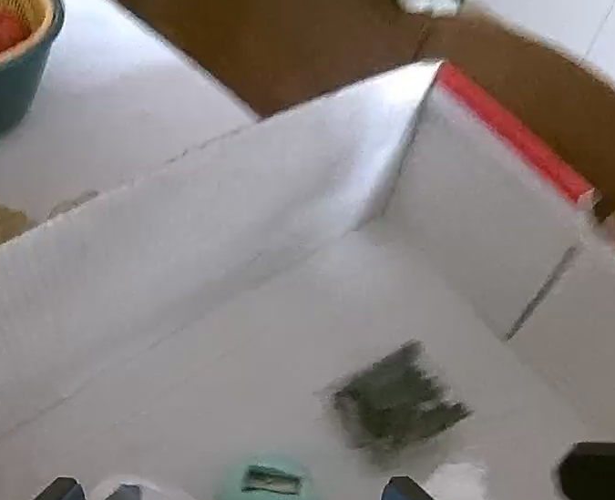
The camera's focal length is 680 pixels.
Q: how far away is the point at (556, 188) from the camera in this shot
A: 11.5 inches.
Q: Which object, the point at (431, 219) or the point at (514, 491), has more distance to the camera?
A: The point at (431, 219).
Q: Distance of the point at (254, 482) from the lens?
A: 10.7 inches.
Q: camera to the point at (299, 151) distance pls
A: 11.5 inches.
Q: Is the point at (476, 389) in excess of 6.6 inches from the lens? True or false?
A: True.
